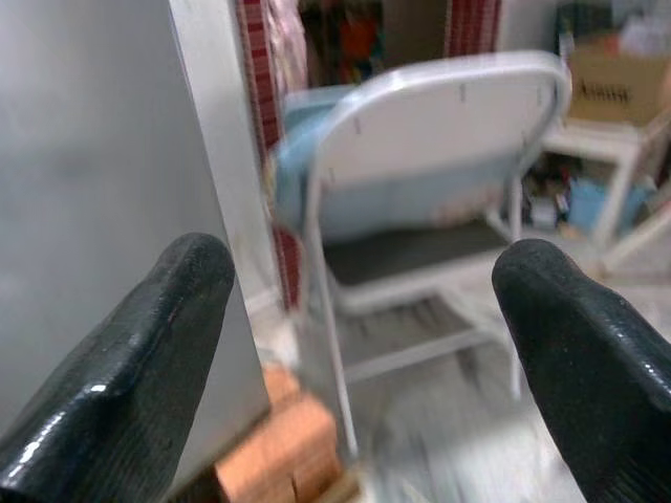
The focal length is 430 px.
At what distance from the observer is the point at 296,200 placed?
0.675 metres

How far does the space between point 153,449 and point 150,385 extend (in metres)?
0.012

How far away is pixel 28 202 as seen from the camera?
1.272 ft

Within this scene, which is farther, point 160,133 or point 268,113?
point 268,113

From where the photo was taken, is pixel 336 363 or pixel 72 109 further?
pixel 336 363

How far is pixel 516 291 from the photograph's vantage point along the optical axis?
92 mm

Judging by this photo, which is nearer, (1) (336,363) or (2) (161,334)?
(2) (161,334)

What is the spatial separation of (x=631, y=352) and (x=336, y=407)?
974 mm

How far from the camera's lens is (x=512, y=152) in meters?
0.749

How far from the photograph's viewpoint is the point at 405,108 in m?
0.551

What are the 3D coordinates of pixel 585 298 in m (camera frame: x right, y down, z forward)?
(0.043, 0.009, 0.074)

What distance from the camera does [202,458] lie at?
66.9 centimetres

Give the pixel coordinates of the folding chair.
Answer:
(420, 167)

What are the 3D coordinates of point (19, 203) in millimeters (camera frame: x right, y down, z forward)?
(-285, -37, 383)

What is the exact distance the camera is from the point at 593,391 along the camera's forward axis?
6.9 centimetres

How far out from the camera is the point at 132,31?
0.408m

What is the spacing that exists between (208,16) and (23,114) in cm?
64.8

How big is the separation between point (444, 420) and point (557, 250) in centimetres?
93.4
